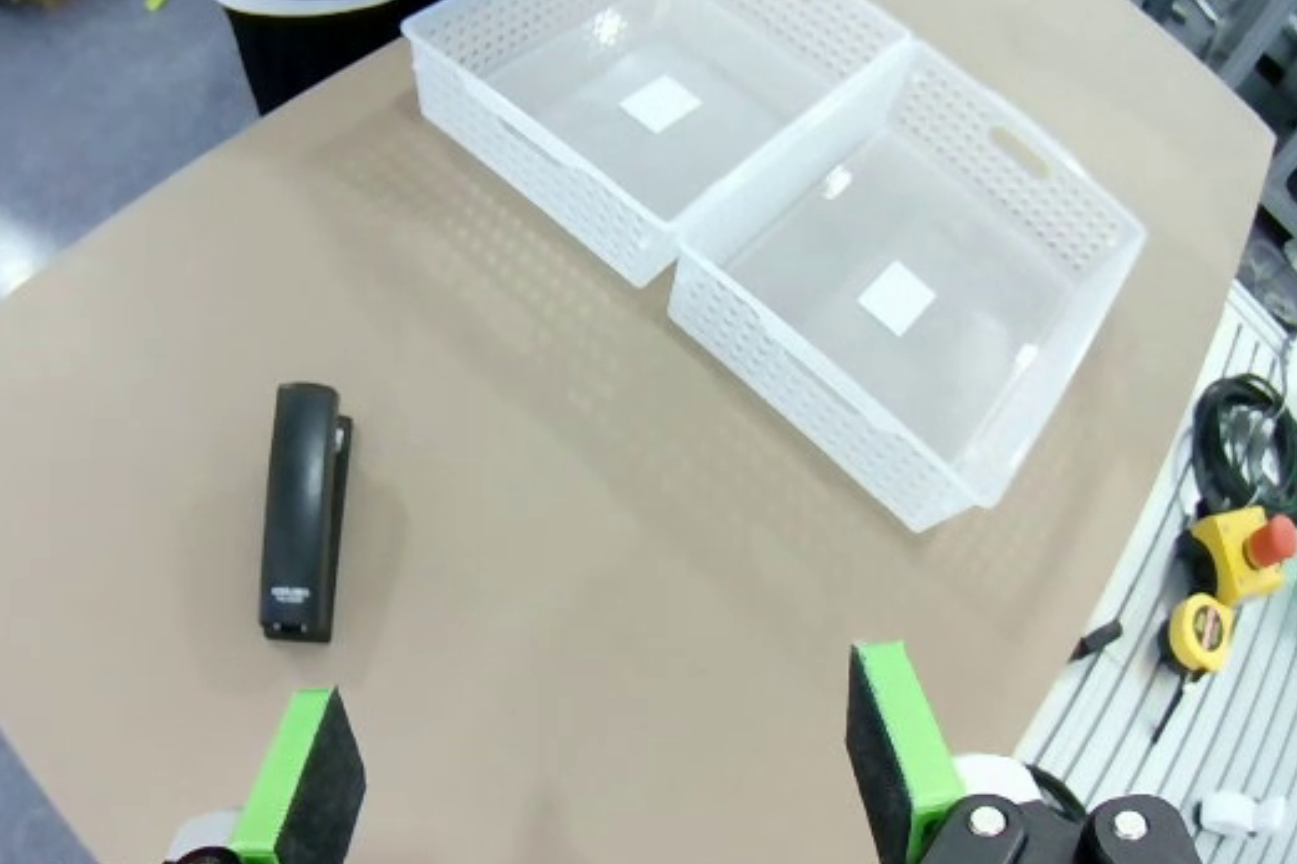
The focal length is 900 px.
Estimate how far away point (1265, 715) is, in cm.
57.9
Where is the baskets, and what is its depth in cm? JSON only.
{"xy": [665, 73], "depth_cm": 61.1}
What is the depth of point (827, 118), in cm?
51.4
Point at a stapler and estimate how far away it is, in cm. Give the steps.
Location: (304, 511)
Edges: (290, 641), (317, 383)
Apparent size = √((317 - 290)² + (641 - 383)²) = 259 px
Actual size ≈ 11.9 cm
Distance = focal length · actual size / apparent size = 900 · 11.9 / 259 = 41.4 cm
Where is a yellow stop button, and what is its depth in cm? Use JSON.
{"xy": [1238, 556], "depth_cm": 58.2}
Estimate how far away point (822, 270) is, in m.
0.547
